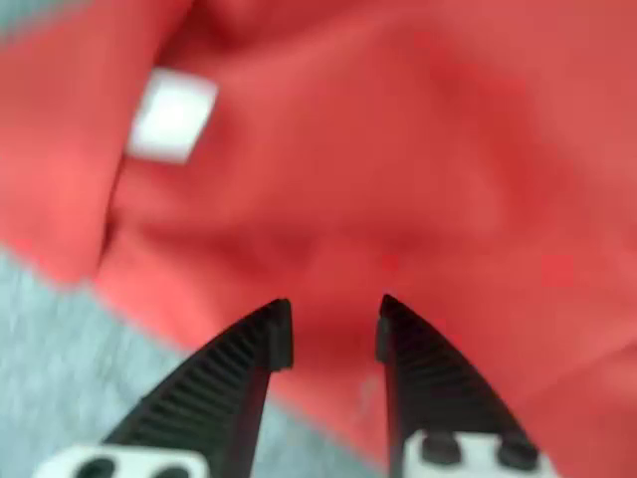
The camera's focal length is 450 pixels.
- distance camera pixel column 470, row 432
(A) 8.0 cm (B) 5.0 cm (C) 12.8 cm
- A
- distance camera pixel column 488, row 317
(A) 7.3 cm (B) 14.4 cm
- B
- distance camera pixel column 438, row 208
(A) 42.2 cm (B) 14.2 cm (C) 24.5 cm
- B
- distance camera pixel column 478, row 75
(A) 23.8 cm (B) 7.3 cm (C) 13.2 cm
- C
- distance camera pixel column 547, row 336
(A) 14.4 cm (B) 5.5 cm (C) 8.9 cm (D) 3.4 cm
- A
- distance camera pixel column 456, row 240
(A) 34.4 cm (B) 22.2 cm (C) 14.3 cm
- C
